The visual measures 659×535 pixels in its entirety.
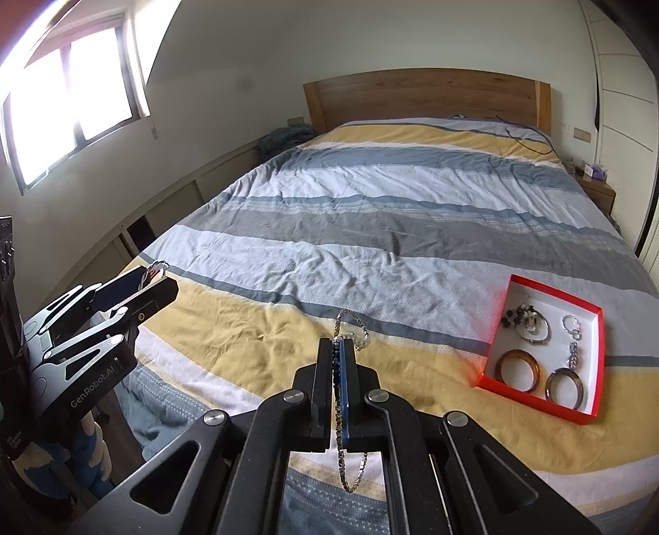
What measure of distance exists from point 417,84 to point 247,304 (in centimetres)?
177.4

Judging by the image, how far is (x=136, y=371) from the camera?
0.367m

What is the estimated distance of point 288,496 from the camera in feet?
0.712

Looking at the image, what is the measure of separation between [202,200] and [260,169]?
0.700 metres

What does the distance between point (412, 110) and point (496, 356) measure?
1.756 m

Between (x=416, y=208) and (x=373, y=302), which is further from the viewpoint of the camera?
(x=416, y=208)

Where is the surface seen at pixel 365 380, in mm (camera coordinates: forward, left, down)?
(93, -12, 39)

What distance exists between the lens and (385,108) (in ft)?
4.931

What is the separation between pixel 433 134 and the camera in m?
1.180

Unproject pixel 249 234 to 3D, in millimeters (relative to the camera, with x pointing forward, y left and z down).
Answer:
(708, 251, -136)

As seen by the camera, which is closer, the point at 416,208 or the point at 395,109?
the point at 416,208

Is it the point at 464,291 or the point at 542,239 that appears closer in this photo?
the point at 464,291

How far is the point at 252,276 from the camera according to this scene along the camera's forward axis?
0.543 meters

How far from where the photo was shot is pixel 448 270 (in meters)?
0.449

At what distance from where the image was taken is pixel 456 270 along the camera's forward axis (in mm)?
442

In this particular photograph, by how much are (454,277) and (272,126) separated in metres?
2.232

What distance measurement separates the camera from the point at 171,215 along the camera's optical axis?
4.503 feet
